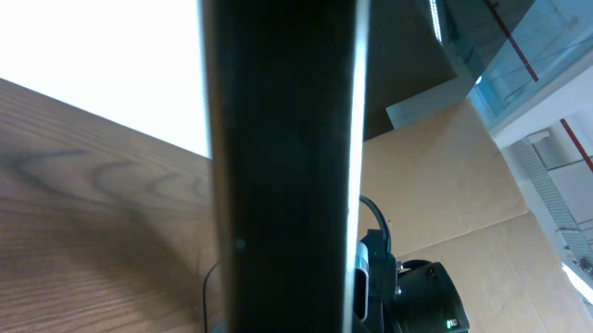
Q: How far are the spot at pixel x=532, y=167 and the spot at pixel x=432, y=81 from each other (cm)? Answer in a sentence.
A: The Euclidean distance from the spot at pixel x=532, y=167 to the spot at pixel x=432, y=81 measures 291 centimetres.
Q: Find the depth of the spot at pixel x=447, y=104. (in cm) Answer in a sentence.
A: The photo places the spot at pixel x=447, y=104 at a depth of 118 centimetres.
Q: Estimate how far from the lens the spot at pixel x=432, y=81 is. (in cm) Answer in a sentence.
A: The distance between the lens and the spot at pixel x=432, y=81 is 121 centimetres.
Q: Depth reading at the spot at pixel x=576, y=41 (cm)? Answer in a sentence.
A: The distance between the camera and the spot at pixel x=576, y=41 comes out to 243 centimetres.
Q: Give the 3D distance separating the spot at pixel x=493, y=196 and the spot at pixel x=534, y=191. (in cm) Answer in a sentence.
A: In the real scene, the spot at pixel x=493, y=196 and the spot at pixel x=534, y=191 are separated by 304 centimetres, point to point.
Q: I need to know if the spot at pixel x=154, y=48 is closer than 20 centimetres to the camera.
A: No
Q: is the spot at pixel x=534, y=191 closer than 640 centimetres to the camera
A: Yes
